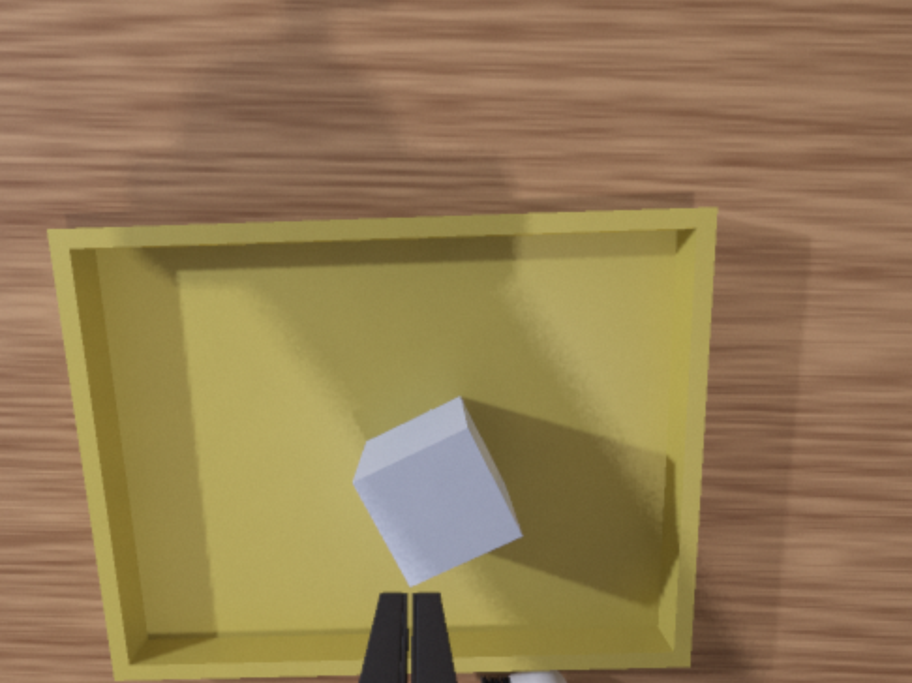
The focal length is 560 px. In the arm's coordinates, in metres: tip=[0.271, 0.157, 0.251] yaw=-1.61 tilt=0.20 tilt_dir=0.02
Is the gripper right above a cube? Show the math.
Cube: pixel (436, 492)
Spot straight below the gripper: (421, 401)
Error right in the picture ≈ 0.006 m
Error up in the picture ≈ -0.023 m
Picture right, in the arm's axes = (cos(yaw), sin(yaw)) = (cos(-1.61), sin(-1.61)) = (-0.039, -0.999)
Picture up, in the arm's axes = (-sin(yaw), cos(yaw)) = (0.999, -0.039)
Move = error right × picture right + error up × picture up = 0.006 × (-0.039, -0.999) + (-0.023) × (0.999, -0.039) = (-0.023, -0.005) m
Goal = tip + move = (0.271, 0.157) + (-0.023, -0.005) = (0.248, 0.152) m
Distance to move = √((-0.023)² + (-0.005)²) = 0.024 m
Lined up (within 0.02 m)? 0.024 ≥ 0.02, so no
